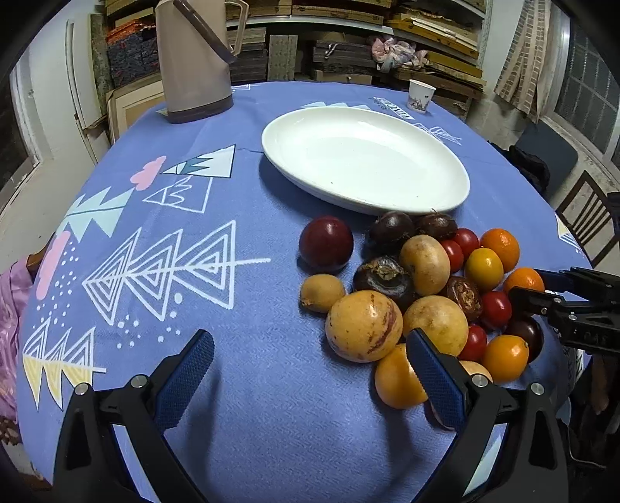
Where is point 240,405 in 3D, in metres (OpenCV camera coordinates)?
(-0.043, 0.085, 0.121)

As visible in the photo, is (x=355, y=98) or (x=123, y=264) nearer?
(x=123, y=264)

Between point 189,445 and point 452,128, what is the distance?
0.71 metres

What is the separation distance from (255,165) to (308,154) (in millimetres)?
66

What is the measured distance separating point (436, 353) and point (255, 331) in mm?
111

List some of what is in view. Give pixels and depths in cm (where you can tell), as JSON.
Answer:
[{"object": "empty white plate", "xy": [364, 159], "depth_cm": 28.0}, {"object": "beige thermos jug", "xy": [194, 58]}, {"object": "paper cup", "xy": [421, 95], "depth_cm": 44.7}, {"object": "yellow speckled fruit", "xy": [362, 327], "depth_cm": 11.7}, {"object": "wooden chair", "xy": [585, 217]}, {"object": "orange-yellow fruit", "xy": [395, 381], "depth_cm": 11.2}]

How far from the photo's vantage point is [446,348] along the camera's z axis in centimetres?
11.6

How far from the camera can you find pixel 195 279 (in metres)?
0.17

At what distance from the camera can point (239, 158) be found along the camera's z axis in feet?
0.92

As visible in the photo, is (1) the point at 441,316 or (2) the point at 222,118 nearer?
(1) the point at 441,316

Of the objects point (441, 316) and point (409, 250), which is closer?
point (441, 316)

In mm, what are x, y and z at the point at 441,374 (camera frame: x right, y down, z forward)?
(49, 42, 73)

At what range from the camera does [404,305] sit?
14.8 centimetres

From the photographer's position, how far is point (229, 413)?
11.7cm

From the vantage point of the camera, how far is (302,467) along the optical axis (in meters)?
0.10

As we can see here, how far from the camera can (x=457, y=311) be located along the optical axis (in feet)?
0.40

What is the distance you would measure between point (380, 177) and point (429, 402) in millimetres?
234

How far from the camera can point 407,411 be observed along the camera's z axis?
0.12 metres
